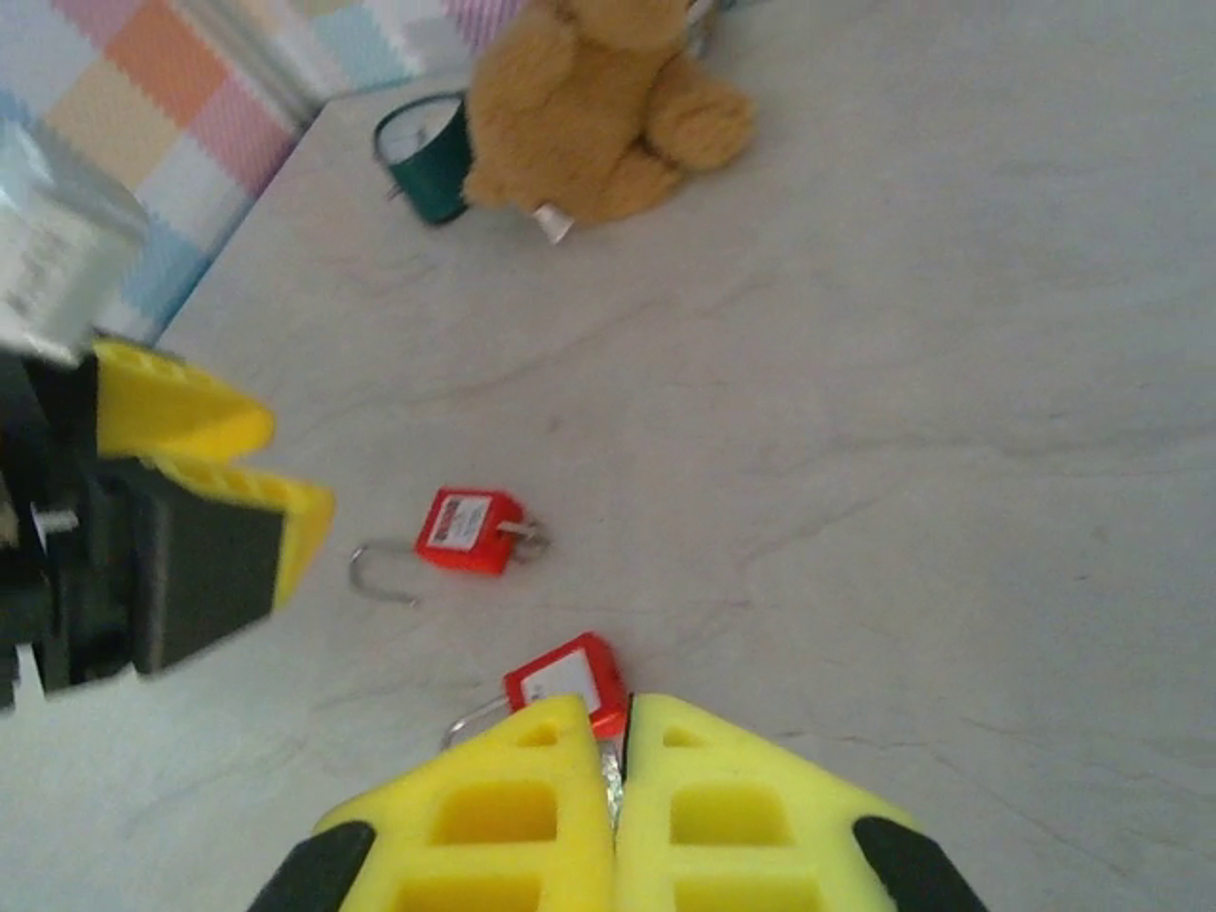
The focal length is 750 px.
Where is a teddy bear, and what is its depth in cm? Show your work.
Position in the image: (597, 113)
Edge pixels: (468, 112), (753, 112)
Size in pixels = 753 − 468 = 285 px
Actual size ≈ 16.1 cm
Distance = focal length × actual size ÷ size in pixels = 750 × 16.1 ÷ 285 = 42.4 cm
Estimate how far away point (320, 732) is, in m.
0.374
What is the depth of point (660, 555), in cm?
33.6
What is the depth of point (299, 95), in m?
0.808
